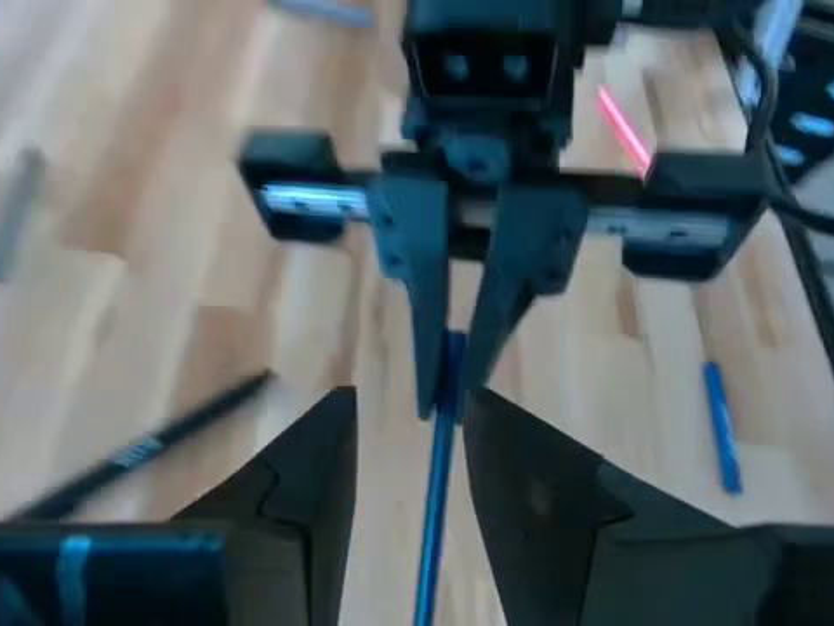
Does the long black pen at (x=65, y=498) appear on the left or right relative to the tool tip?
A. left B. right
A
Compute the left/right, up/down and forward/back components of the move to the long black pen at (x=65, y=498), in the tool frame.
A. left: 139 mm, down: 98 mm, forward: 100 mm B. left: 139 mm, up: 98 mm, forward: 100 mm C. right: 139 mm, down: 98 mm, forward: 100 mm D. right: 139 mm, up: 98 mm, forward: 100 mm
A
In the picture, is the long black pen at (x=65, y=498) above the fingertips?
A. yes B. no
B
